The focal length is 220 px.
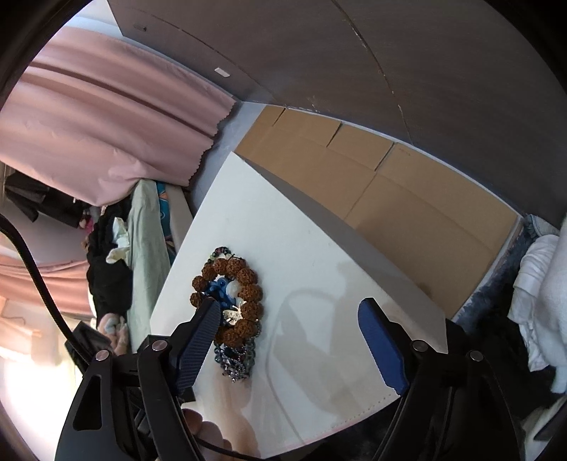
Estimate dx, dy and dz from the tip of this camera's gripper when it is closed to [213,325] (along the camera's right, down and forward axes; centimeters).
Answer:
(-3.9, 0.5, -2.6)

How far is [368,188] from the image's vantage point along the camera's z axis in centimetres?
62.4

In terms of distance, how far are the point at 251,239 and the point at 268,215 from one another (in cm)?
3.3

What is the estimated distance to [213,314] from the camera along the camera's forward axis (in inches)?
4.16

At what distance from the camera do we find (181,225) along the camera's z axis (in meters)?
0.999

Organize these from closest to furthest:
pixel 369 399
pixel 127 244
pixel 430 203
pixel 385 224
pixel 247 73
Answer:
1. pixel 369 399
2. pixel 430 203
3. pixel 385 224
4. pixel 247 73
5. pixel 127 244

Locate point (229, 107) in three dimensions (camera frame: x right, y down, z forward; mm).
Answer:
(-422, -1013, 1352)

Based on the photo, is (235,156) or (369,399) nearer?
(369,399)

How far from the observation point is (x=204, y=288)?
0.748 ft

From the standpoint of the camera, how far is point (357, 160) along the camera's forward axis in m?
0.671

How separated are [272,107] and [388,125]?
0.815 m

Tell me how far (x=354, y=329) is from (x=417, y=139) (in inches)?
23.57

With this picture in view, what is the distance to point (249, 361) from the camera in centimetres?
19.1

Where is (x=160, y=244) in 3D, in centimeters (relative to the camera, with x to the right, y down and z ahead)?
(-49.8, 0.0, 75.6)

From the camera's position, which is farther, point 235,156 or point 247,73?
point 247,73

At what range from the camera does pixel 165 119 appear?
1100 millimetres

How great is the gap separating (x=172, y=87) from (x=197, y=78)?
19.2cm

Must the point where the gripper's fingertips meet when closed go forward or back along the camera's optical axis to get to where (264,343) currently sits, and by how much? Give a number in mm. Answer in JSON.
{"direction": "forward", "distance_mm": 61}

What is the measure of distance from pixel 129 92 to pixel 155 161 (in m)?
0.545

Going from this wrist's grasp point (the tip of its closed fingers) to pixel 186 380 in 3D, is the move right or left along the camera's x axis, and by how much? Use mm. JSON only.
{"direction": "left", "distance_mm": 42}

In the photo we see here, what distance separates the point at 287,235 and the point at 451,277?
467 mm

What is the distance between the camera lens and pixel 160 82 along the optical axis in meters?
0.948

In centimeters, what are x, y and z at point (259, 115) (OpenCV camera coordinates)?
(-16.7, -79.2, 117.3)

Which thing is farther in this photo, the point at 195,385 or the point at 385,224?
the point at 385,224

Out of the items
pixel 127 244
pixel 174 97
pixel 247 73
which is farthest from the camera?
pixel 174 97

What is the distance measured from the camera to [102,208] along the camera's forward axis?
108.6 centimetres

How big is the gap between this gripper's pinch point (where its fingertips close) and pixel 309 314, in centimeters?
4.3
